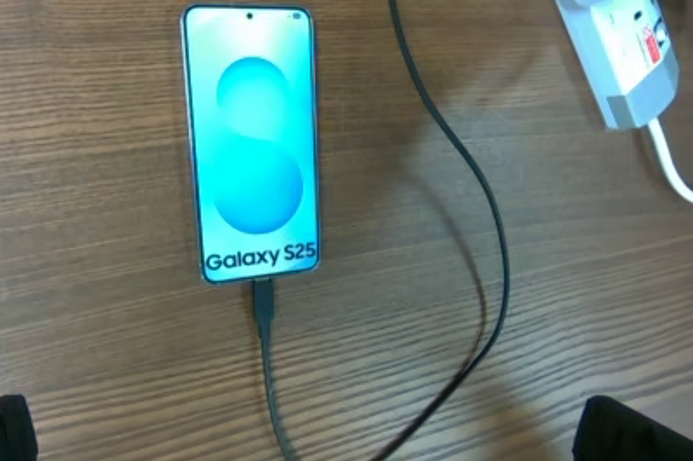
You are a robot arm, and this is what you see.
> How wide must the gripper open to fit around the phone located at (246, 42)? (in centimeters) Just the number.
6.9
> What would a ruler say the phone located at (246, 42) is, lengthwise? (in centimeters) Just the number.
14.4
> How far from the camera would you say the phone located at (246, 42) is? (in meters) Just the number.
0.293
